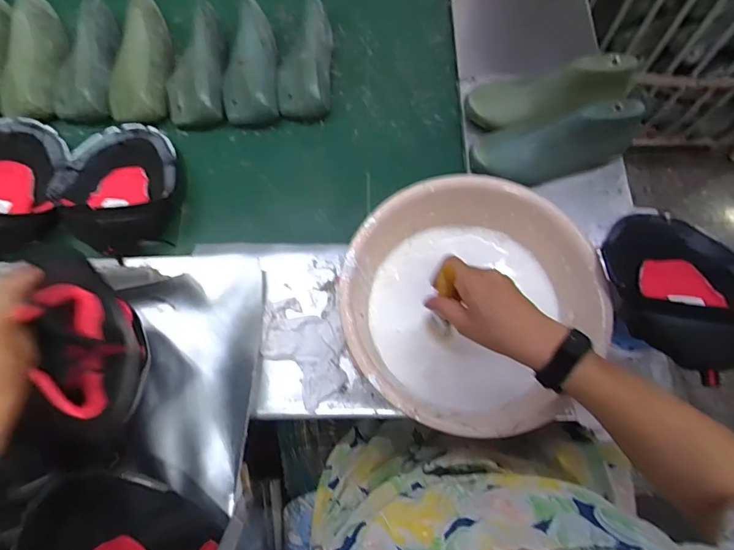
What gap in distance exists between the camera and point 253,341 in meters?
0.638

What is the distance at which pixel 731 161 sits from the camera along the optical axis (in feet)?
4.660

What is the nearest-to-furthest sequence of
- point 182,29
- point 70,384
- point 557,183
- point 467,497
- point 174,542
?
point 467,497 → point 70,384 → point 174,542 → point 557,183 → point 182,29

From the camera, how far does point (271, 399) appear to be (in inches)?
24.79

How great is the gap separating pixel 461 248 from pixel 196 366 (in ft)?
1.341

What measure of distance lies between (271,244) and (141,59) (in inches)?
16.23

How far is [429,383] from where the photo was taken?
0.592m

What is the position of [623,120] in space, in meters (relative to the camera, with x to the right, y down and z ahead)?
(0.359, -0.217, 0.644)

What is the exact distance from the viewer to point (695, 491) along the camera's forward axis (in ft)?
1.234

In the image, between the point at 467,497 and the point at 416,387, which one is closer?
the point at 467,497

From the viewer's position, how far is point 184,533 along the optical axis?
52.0 centimetres

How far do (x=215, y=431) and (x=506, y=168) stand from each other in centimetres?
54.7

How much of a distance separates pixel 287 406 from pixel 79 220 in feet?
1.362

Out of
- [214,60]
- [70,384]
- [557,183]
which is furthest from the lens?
[214,60]

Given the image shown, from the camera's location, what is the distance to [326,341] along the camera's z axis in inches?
25.26

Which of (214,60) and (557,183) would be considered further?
(214,60)

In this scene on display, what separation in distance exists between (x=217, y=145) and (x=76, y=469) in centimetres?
54.1

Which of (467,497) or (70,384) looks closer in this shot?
(467,497)

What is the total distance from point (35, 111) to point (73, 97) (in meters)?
0.076

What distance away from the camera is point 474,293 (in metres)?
0.457

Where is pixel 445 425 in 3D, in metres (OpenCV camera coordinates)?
(0.085, 0.162, 0.495)

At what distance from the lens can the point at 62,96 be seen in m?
0.799

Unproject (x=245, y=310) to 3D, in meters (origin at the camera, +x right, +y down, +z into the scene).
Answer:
(-0.172, 0.050, 0.654)
